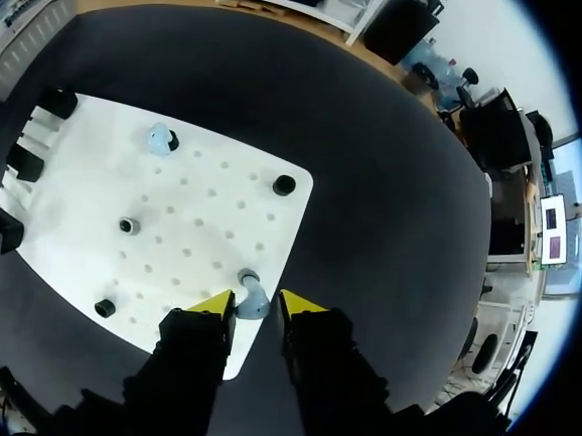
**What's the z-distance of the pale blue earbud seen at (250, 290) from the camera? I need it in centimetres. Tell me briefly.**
The camera is separated from the pale blue earbud seen at (250, 290) by 10.3 centimetres.

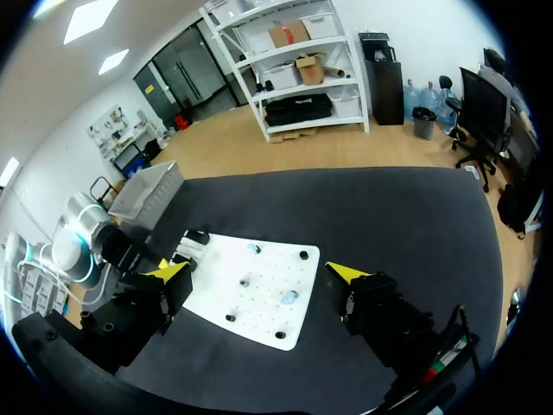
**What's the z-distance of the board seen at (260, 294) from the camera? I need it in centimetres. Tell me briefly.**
The camera is separated from the board seen at (260, 294) by 24.6 centimetres.

